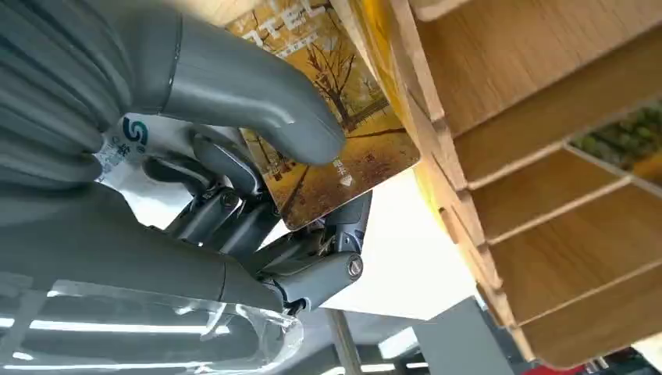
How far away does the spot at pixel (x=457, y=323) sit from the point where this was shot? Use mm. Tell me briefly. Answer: Relative to the camera, the spot at pixel (x=457, y=323) sits at a depth of 1019 mm.
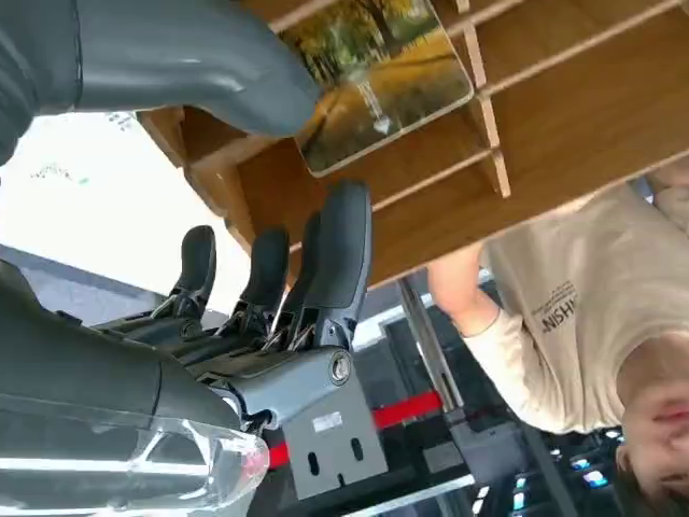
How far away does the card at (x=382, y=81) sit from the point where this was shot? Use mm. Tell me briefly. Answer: Relative to the camera, the card at (x=382, y=81) sits at a depth of 147 mm.
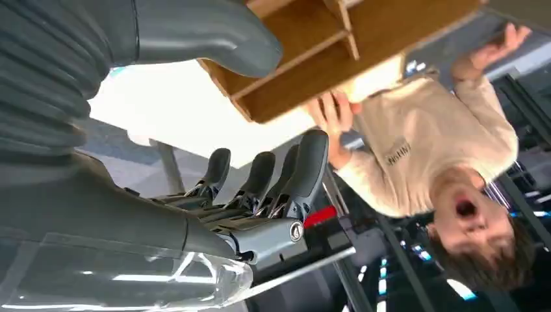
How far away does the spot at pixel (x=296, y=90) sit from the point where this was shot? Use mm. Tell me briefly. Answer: Relative to the camera, the spot at pixel (x=296, y=90) sits at a depth of 235 mm.
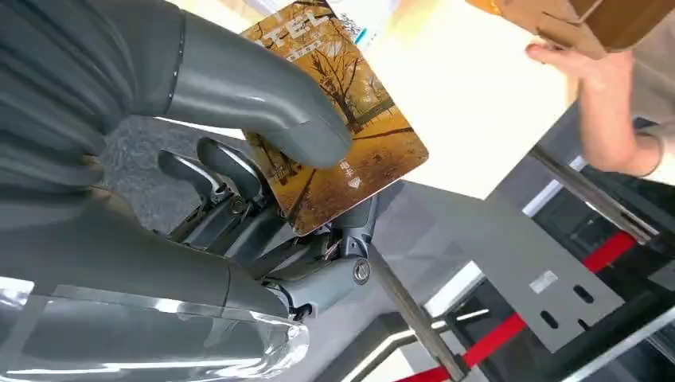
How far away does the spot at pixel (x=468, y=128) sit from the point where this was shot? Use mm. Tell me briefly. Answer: Relative to the camera, the spot at pixel (x=468, y=128) sits at a depth of 427 mm.
